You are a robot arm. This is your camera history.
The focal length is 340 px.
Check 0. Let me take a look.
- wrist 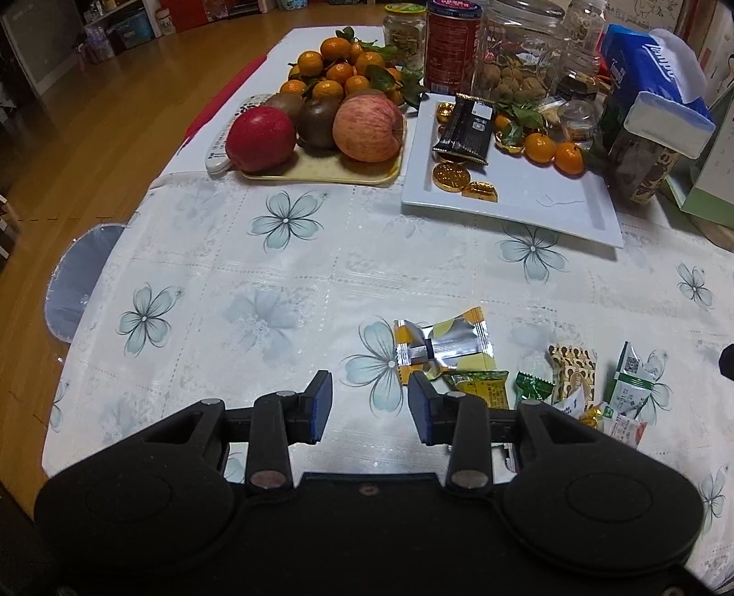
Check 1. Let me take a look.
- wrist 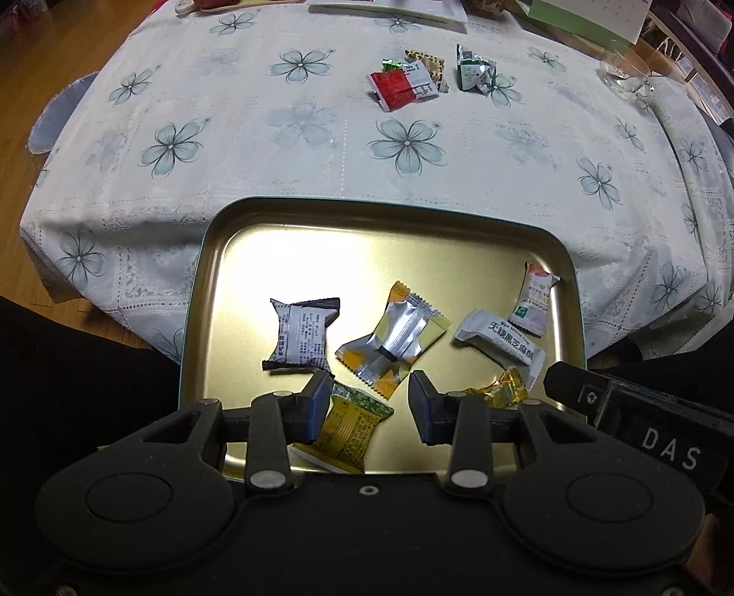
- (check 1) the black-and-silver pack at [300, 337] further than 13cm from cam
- Yep
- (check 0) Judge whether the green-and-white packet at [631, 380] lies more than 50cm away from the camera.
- Nope
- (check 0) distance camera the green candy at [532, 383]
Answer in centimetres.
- It's roughly 24.9cm from the lens.
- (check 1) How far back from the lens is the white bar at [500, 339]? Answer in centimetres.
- 25.0cm or so.
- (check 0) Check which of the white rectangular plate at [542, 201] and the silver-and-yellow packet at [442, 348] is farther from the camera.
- The white rectangular plate is deeper.
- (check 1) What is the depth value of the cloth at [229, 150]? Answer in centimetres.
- Estimated at 30.6cm.
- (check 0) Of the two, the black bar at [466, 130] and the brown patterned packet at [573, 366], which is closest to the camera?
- The brown patterned packet, I think.
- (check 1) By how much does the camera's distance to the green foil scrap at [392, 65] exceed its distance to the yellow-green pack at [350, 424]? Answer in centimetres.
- Depth difference is 12.1cm.
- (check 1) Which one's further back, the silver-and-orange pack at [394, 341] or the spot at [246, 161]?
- It would be the spot at [246, 161].
